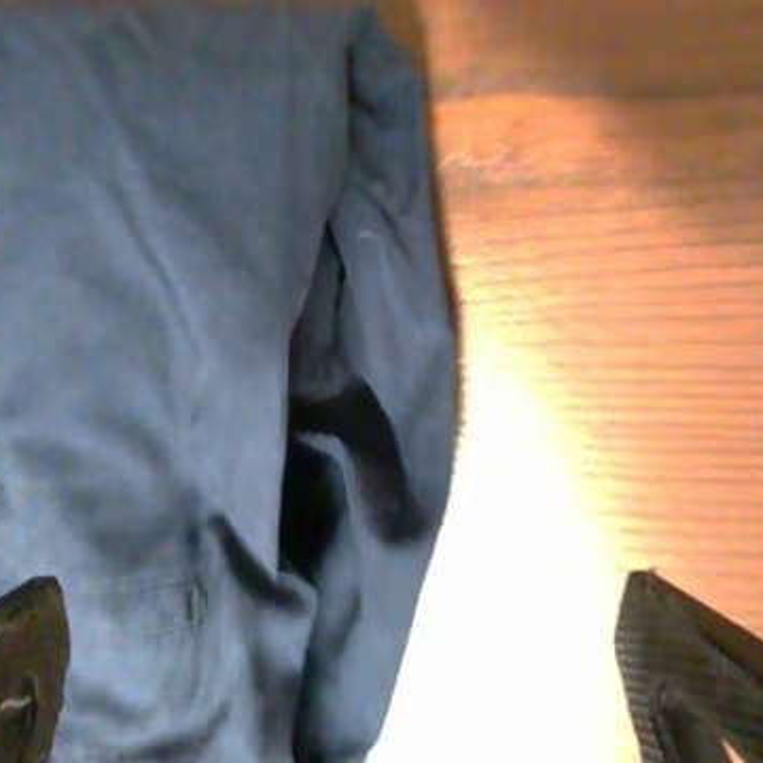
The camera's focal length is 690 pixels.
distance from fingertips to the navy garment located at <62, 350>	13.4 cm
